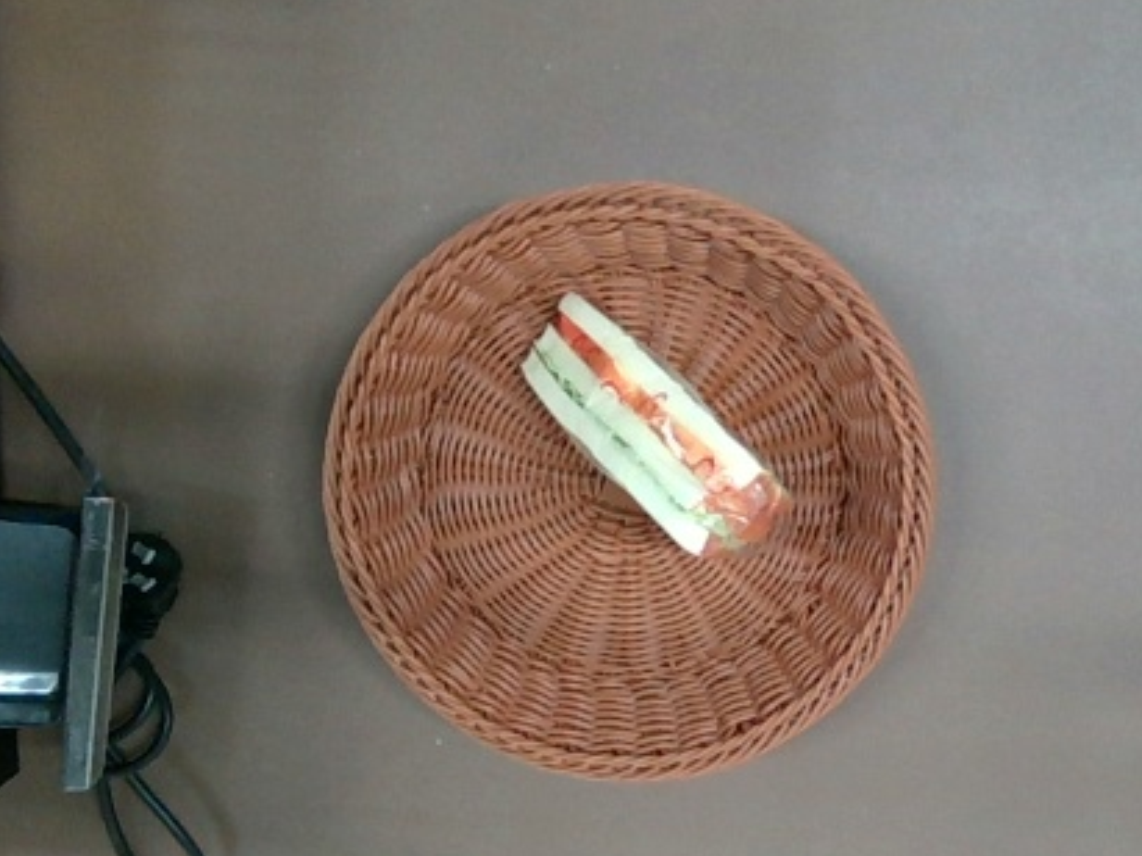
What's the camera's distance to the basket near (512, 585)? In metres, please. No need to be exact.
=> About 0.58 metres.
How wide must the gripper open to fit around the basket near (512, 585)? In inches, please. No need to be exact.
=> About 11 inches.
